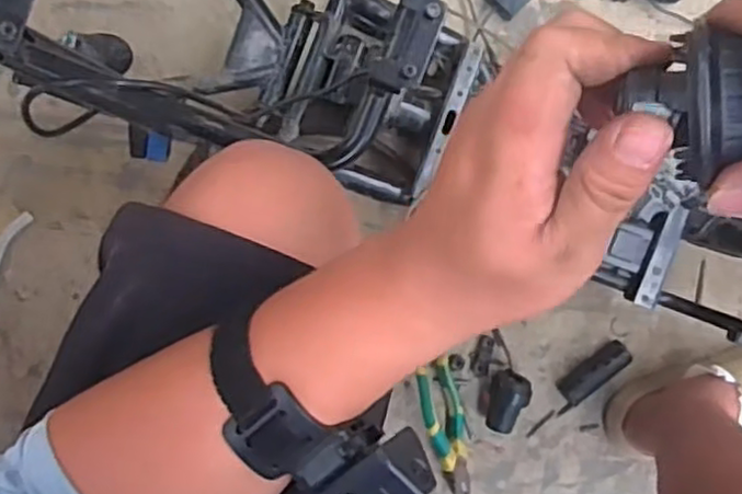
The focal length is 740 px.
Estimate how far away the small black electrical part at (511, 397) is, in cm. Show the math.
Opposite edges: (508, 368), (508, 434)
Actual size ≈ 8.4 cm
Apparent size = 434 - 368 = 66 px
Depth = focal length * actual size / apparent size = 740 * 8.4 / 66 = 94.2 cm
